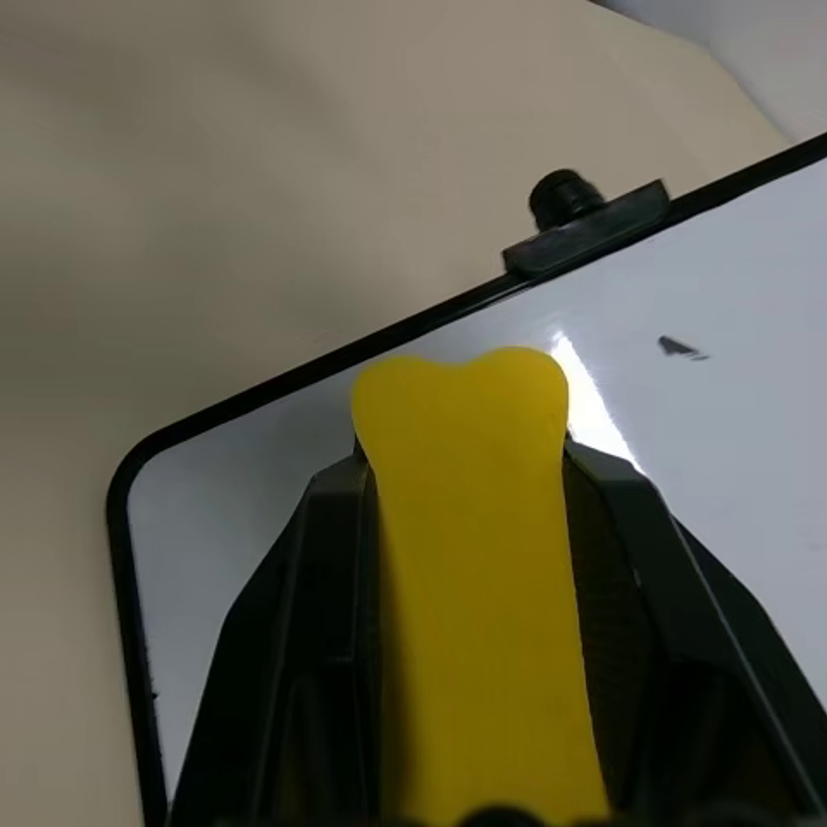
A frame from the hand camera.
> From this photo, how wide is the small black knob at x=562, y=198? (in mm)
Approximately 12 millimetres
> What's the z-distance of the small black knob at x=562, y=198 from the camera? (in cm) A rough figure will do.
Approximately 13 centimetres
